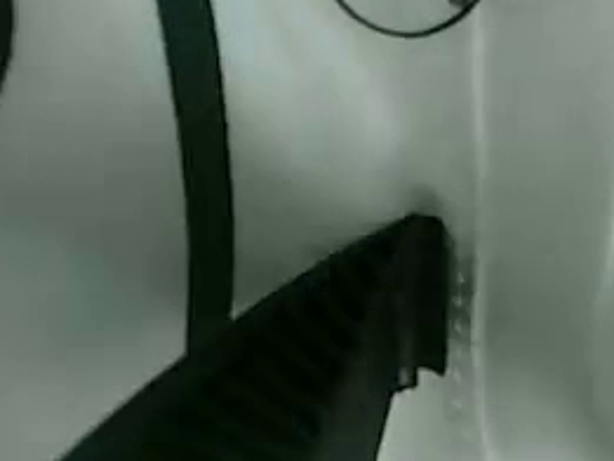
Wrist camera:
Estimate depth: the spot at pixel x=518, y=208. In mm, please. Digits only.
146
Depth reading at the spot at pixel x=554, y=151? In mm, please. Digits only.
143
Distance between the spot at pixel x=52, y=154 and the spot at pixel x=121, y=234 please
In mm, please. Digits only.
14
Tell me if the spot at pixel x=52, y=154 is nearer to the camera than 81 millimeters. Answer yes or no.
No.
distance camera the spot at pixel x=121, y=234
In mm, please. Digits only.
151
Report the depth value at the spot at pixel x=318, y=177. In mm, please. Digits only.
147
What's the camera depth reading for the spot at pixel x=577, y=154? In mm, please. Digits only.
142
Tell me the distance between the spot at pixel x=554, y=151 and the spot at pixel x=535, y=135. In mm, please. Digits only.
4
